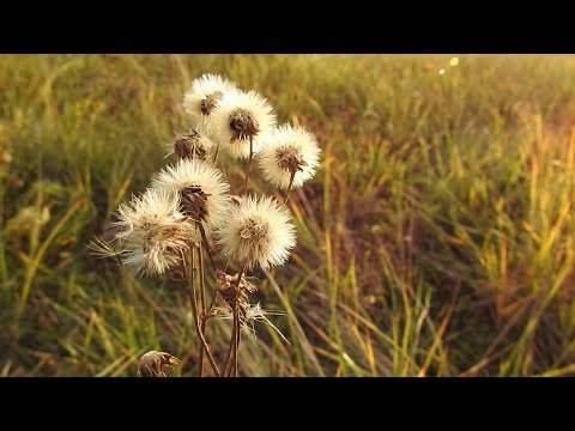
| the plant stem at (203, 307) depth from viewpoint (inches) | 12 |
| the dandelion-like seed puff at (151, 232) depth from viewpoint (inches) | 11 |
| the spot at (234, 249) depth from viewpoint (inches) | 11 |
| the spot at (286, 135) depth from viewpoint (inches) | 13 |
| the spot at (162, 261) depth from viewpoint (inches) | 11 |
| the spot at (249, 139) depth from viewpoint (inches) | 12 |
